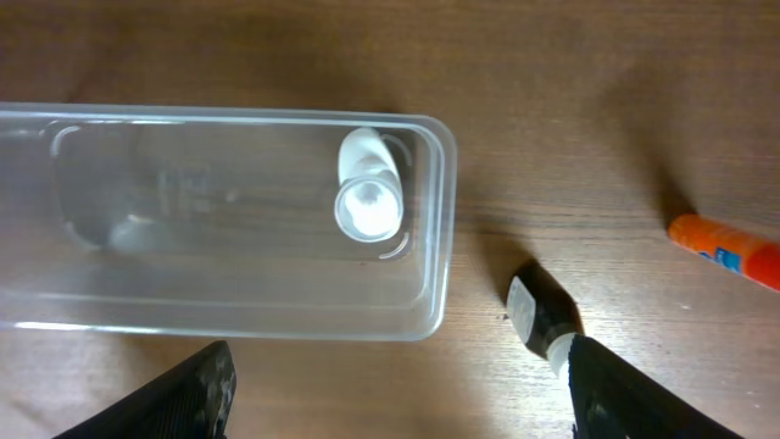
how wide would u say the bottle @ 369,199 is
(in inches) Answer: 1.2 in
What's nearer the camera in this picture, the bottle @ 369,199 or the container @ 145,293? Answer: the bottle
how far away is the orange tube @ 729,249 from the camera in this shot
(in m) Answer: 0.265 m
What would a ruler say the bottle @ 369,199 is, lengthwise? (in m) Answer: 0.064 m
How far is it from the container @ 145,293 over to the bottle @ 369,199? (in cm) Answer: 26.7 cm
